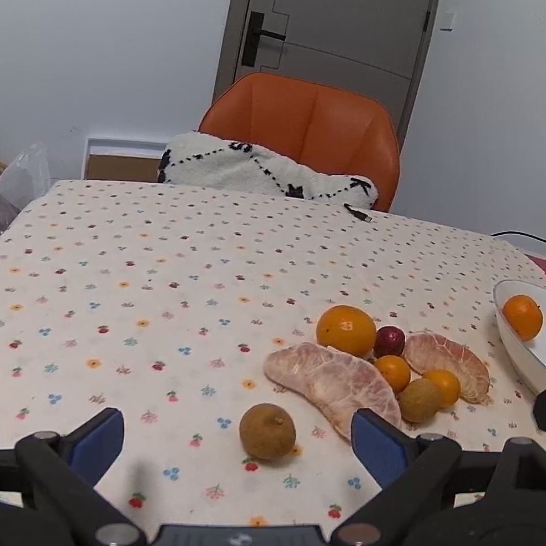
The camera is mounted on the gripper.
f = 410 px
Suppose the white plate seen at 543,367 gets flicked horizontally so it leaves the picture as soon as possible. Does it go left or right?
A. left B. right
Answer: B
Which of the yellowish fruit seen at 444,380 or the brownish round fruit seen at 266,425 would a right-to-left scan of the image pass over second?
A. the yellowish fruit B. the brownish round fruit
Answer: B
In a left-right flipped copy of this picture, which side would the brownish round fruit seen at 266,425 be on relative to the yellowish fruit seen at 444,380, left or right?
A. right B. left
Answer: A
